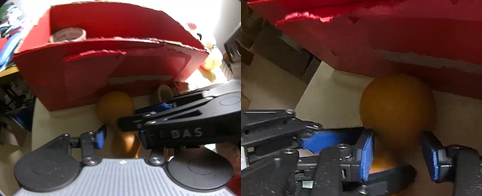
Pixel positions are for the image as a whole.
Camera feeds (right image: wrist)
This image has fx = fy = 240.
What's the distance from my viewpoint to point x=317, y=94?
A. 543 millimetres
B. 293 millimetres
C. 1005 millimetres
B
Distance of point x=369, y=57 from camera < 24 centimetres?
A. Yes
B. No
A
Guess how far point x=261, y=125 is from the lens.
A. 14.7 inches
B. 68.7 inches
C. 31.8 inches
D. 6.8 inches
D
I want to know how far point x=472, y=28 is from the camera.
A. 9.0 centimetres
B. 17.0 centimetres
A
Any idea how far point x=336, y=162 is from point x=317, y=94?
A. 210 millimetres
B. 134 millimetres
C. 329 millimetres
A
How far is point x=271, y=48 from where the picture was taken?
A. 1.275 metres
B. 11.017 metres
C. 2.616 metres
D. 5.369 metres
A
